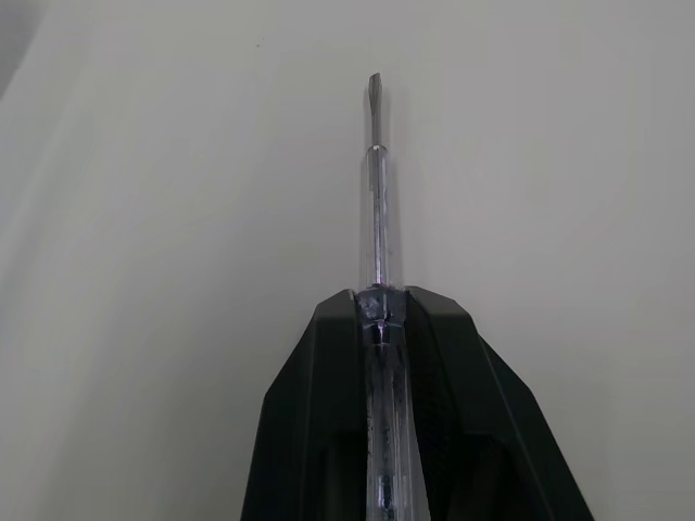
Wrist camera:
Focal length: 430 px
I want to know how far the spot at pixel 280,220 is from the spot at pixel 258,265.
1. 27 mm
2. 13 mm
2. 13 mm
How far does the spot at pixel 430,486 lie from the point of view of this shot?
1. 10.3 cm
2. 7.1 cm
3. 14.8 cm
2. 7.1 cm
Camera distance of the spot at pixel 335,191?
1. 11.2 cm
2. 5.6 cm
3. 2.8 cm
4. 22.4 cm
1. 11.2 cm
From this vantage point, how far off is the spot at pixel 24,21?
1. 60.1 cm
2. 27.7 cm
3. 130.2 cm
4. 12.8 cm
4. 12.8 cm
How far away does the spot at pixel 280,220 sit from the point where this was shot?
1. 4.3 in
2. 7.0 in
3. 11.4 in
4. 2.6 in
1. 4.3 in
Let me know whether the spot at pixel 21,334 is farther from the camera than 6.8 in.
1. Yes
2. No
2. No
